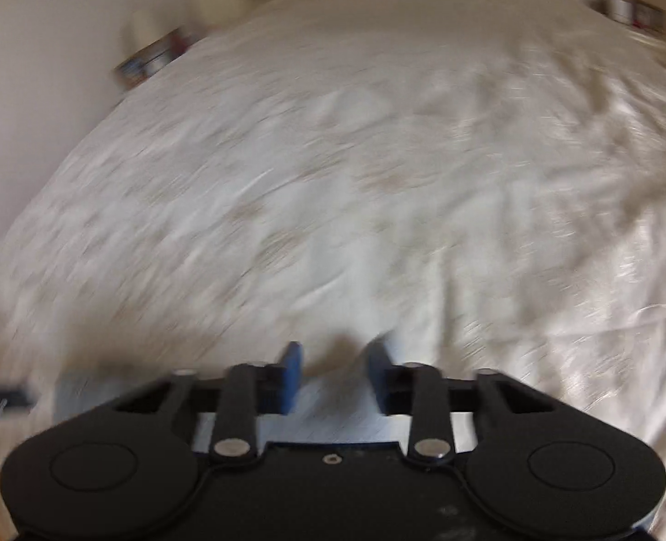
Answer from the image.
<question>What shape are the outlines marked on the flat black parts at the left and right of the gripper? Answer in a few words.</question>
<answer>Round, like circles or ovals</answer>
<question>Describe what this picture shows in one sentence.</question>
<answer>A black two-fingered gripper is held over a wrinkled, pale cloth that covers a wide surface, with a few blurry objects near the far edges.</answer>
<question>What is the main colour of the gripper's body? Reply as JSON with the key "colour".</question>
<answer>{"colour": "black"}</answer>
<question>Could you estimate how far the spot at pixel (370, 194) is from the camera (cm)? Reply in plain English.</question>
<answer>Somewhere near 33.0 centimetres.</answer>
<question>Depth check: is the point at (177, 159) in front of the point at (499, 293) from the camera's point of view? (yes/no)</question>
<answer>no</answer>
